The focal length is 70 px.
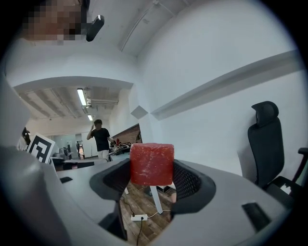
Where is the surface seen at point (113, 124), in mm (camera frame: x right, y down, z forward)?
(-2629, 96, 4315)

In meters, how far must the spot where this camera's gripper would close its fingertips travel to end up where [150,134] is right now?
1.115

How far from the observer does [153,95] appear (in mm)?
1128

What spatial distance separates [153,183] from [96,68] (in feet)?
5.335

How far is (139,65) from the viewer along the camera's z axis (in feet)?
4.581

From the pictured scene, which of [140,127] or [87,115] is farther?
[87,115]

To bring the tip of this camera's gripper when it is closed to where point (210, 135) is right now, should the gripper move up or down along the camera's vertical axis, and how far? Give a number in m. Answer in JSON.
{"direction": "down", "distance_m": 0.082}

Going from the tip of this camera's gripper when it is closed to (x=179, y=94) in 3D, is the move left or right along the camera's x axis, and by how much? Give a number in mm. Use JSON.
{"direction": "right", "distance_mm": 306}

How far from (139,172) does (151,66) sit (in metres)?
1.470

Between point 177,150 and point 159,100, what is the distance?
0.794 metres

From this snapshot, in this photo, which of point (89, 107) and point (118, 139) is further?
point (118, 139)

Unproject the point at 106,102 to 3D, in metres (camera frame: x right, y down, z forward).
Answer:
(-2.024, -0.909, 2.741)

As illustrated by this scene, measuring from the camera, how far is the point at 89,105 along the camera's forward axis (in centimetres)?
246.0

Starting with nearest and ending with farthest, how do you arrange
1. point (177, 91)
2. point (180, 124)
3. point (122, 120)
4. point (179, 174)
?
point (179, 174), point (177, 91), point (180, 124), point (122, 120)

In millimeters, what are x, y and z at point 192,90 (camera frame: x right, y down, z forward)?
(408, -347, 680)

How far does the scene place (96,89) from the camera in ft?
7.553

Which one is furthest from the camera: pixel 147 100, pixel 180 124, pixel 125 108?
pixel 125 108

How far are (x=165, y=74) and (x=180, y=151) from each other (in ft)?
3.712

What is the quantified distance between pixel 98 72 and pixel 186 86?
4.511 feet

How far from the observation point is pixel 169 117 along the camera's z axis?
3.679ft

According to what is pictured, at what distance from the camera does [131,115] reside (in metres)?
1.977

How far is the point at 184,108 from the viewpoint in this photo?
90.6 centimetres

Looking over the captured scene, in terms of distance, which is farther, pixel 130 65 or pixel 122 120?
pixel 122 120

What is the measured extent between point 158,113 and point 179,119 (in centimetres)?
43.6

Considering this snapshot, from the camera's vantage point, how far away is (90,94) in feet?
7.735

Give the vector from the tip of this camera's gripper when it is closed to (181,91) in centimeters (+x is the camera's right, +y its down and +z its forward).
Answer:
(32.3, -41.9, 64.9)

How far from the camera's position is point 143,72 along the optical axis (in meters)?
1.299
